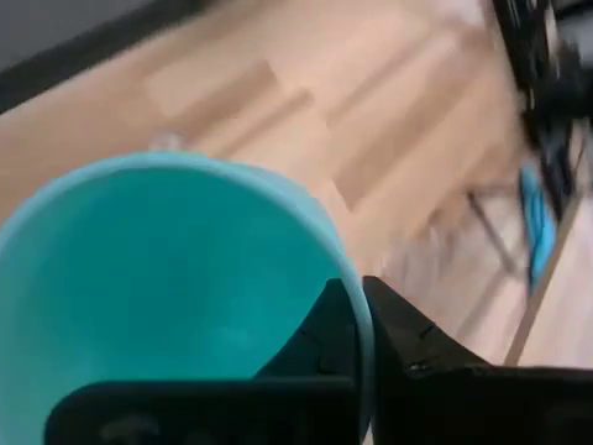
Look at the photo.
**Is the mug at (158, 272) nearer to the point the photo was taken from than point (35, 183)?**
Yes

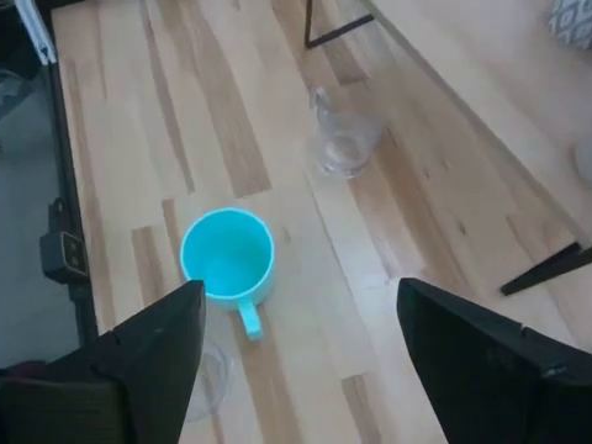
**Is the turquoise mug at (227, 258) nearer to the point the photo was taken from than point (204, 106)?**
Yes

